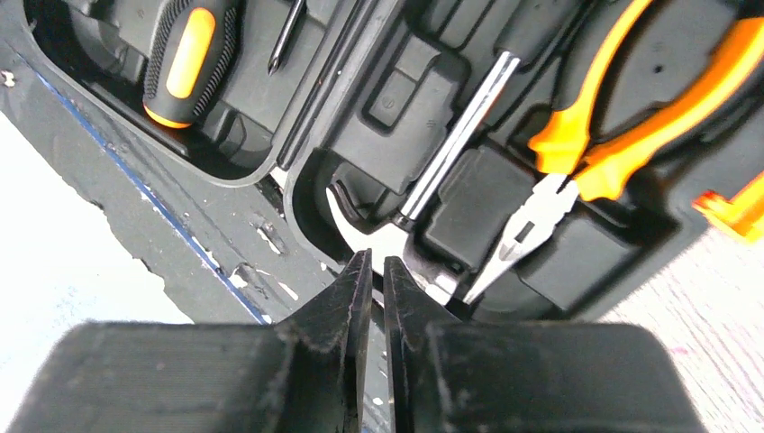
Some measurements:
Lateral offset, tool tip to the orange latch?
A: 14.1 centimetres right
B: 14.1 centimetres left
A
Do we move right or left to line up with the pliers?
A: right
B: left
A
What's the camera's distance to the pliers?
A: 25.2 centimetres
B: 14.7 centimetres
B
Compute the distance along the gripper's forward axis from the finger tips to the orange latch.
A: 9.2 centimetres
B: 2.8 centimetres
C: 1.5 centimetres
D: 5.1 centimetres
C
